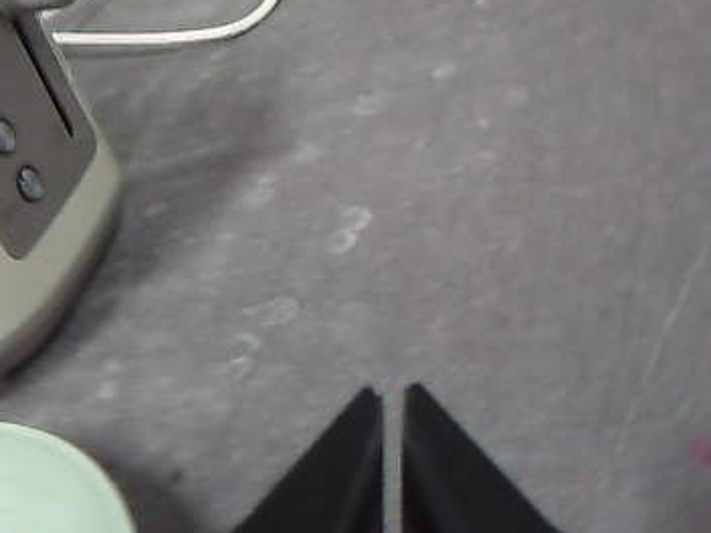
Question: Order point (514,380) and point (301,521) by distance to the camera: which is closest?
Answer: point (301,521)

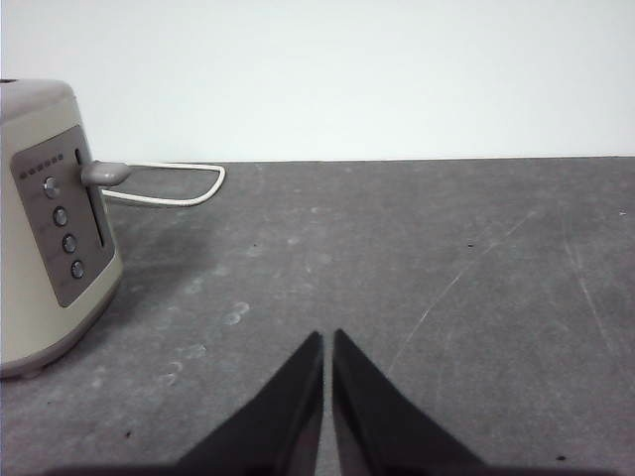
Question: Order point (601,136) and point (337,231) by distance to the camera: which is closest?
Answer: point (337,231)

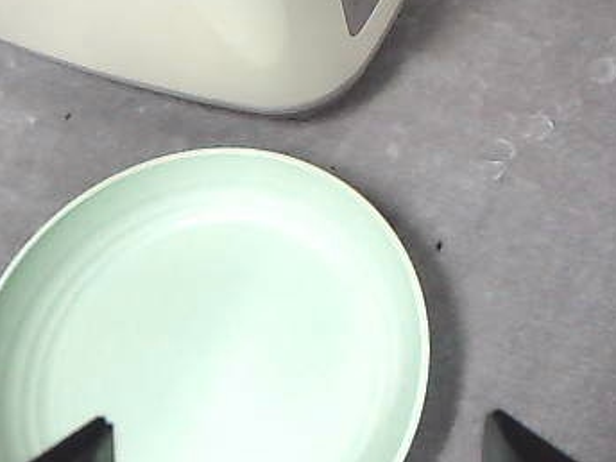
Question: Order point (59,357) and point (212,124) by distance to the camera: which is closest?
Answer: point (59,357)

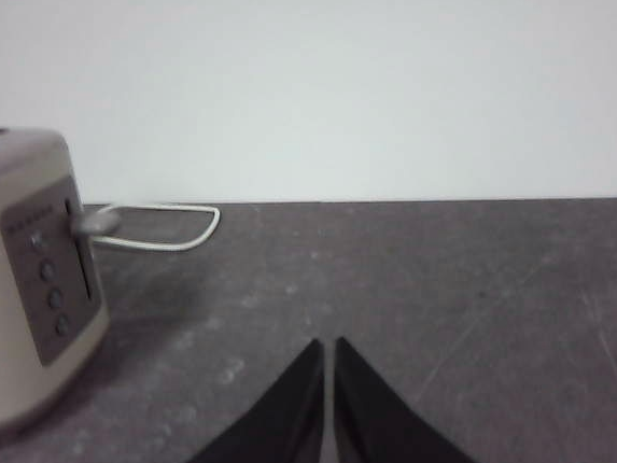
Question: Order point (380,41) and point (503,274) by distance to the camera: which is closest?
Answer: point (503,274)

